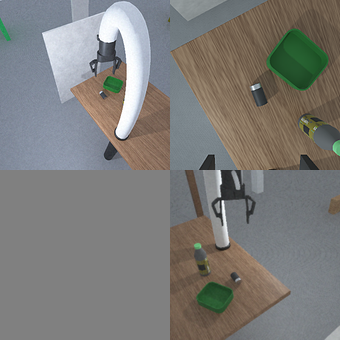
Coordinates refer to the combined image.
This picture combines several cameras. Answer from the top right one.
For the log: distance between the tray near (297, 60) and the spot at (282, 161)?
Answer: About 31.5 centimeters, straight-line.
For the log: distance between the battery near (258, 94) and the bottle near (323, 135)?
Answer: About 18.9 centimeters, straight-line.
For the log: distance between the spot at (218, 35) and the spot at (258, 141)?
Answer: About 32.8 centimeters, straight-line.
